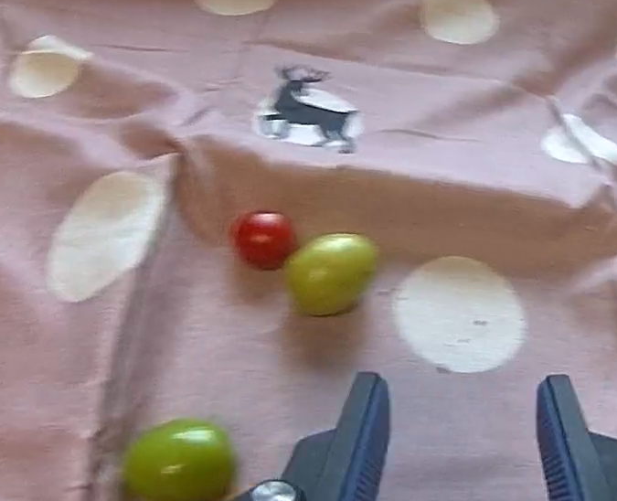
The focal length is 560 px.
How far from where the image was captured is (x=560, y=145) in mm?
358

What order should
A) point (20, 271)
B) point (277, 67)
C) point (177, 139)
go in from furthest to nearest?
1. point (277, 67)
2. point (177, 139)
3. point (20, 271)

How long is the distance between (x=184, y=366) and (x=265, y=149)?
4.65 inches

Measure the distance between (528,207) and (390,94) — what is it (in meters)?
0.148

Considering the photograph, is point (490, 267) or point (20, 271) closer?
point (20, 271)

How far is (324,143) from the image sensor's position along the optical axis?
13.59 inches

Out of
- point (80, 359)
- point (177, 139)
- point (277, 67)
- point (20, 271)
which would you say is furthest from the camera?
point (277, 67)

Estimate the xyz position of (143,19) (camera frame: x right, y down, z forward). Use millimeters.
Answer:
(-147, -185, 427)

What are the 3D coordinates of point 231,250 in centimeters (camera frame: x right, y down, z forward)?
(-3.9, 0.0, 28.4)

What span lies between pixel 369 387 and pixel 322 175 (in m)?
0.188

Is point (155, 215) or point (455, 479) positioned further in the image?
point (155, 215)

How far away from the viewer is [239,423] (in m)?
0.226

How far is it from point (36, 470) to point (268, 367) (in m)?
0.112

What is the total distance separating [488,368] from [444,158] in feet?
0.475

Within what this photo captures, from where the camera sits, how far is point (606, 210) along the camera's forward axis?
0.289 metres

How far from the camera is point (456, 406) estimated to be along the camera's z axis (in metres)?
0.238

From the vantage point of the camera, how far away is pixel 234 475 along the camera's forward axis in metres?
0.194

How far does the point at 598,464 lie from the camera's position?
0.265 ft

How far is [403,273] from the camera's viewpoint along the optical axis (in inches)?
11.32

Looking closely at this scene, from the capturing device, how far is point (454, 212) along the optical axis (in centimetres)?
29.3

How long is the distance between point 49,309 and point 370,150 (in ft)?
0.681

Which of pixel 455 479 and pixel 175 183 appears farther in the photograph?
pixel 175 183

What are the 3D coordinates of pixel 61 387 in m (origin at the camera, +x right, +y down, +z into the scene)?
(-0.101, 0.052, 0.204)
